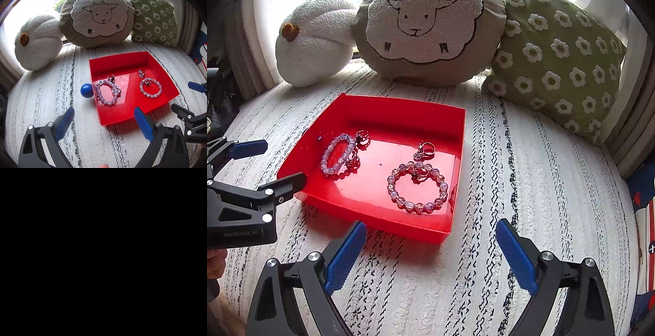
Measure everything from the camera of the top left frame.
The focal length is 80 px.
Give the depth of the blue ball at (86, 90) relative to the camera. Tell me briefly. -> That's 174 mm.
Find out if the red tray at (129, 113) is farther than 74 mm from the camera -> Yes
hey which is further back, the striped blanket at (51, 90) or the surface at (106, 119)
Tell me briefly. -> The striped blanket at (51, 90) is deeper.
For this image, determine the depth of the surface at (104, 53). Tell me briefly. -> The surface at (104, 53) sits about 325 mm away.
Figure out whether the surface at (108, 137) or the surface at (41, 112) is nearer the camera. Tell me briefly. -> Going with the surface at (108, 137).
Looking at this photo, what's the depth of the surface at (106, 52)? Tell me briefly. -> That's 326 mm.
